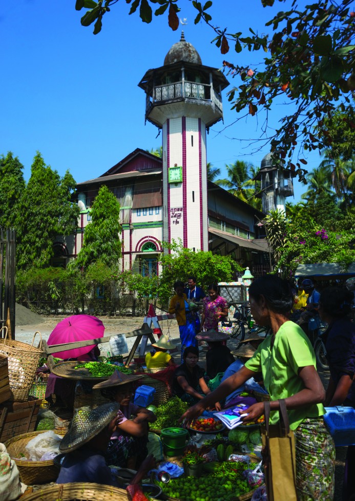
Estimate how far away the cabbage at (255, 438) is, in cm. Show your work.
Edge pixels: (256, 430), (256, 445)
True span: about 16.8 cm
Apparent span = 445 - 430 = 15 px
Focal length: about 410 px
Distance from the camera = focal length * true span / apparent span = 410 * 16.8 / 15 = 459.2 cm
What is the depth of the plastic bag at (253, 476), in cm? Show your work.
Edge pixels: (243, 474), (261, 464)
True span: about 18.2 cm
Apparent span = sqrt((261 - 243)^2 + (474 - 464)^2) = 21 px
Distance from the camera = focal length * true span / apparent span = 410 * 18.2 / 21 = 355.3 cm
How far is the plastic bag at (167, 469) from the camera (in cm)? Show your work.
Edge pixels: (152, 470), (182, 475)
True span: about 29.9 cm
Apparent span = sqrt((182 - 152)^2 + (475 - 470)^2) = 30 px
Distance from the camera = focal length * true span / apparent span = 410 * 29.9 / 30 = 408.6 cm
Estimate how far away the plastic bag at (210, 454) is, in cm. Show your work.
Edge pixels: (202, 455), (217, 455)
True span: about 14.9 cm
Apparent span = 217 - 202 = 15 px
Distance from the camera = focal length * true span / apparent span = 410 * 14.9 / 15 = 407.3 cm
